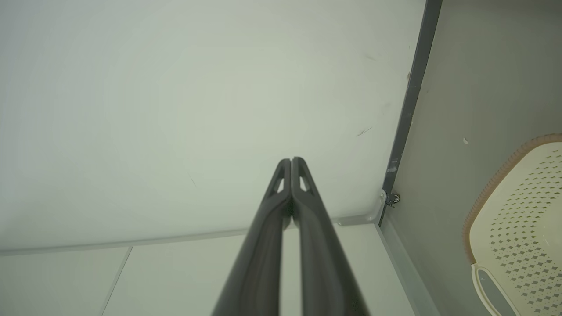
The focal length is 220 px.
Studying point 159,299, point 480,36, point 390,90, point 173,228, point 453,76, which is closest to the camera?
point 480,36

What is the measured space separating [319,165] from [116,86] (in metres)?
0.712

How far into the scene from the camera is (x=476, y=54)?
475mm

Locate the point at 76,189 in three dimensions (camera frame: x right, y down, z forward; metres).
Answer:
(-0.795, 0.128, 0.809)

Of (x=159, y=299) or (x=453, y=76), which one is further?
(x=159, y=299)

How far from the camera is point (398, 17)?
561mm

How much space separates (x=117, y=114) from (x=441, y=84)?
3.144 feet

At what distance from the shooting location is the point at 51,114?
2.038 feet

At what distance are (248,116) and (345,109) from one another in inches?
12.68

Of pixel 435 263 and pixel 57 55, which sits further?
pixel 435 263

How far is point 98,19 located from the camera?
496 mm

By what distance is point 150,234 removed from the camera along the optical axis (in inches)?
40.03

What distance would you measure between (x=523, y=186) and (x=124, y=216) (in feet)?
4.066

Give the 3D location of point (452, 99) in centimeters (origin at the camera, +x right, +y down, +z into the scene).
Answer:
(45.8, -15.2, 56.5)

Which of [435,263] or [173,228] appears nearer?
[435,263]

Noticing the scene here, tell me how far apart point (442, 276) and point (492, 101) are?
0.571m

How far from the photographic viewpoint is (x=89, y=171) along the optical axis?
2.510 feet

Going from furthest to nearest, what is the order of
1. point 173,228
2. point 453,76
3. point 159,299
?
point 173,228 → point 159,299 → point 453,76

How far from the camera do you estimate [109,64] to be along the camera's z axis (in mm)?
561

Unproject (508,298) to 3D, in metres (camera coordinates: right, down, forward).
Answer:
(0.381, 0.239, 0.336)

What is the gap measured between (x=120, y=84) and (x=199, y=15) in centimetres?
30.4

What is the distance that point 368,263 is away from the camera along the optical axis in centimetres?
88.0

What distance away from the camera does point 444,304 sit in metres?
0.688
